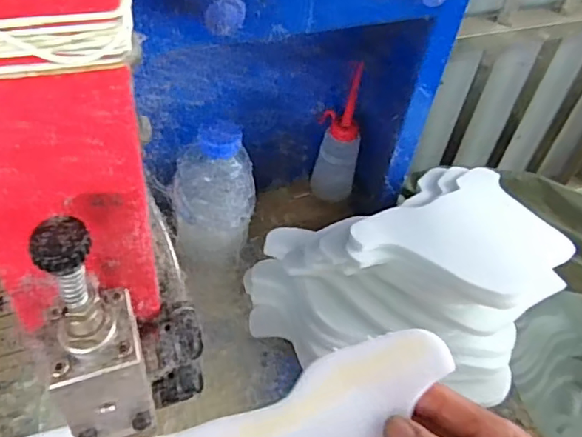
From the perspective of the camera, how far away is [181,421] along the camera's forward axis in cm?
50.7

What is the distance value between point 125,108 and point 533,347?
2.714ft

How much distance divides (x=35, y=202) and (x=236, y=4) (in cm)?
20.1

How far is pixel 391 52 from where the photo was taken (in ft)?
1.941

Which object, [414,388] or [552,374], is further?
[552,374]

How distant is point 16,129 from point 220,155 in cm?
34.7

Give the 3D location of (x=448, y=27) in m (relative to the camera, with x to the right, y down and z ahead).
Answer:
(0.136, -0.167, 0.464)

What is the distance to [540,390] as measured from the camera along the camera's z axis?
2.810ft

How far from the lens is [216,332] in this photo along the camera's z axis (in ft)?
1.819

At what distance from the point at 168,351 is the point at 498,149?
0.781m

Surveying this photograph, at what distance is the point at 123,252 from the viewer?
0.219 meters

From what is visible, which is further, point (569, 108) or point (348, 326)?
point (569, 108)

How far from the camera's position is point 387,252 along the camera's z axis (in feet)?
1.635

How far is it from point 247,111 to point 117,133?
427 mm

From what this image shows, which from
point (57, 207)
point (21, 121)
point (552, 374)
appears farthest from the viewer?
point (552, 374)

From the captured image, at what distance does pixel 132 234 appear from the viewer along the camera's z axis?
0.700 ft

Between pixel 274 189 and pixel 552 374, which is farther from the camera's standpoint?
pixel 552 374

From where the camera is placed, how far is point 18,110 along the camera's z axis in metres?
0.156

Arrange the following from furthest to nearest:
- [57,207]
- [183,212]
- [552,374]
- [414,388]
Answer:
[552,374] > [183,212] > [414,388] > [57,207]

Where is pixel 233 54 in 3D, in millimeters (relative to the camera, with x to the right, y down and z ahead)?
(-58, -165, 527)

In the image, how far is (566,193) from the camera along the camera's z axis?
0.669m

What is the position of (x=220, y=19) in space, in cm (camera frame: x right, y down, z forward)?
(-4.4, -12.5, 32.8)

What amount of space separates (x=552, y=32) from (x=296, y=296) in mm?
501
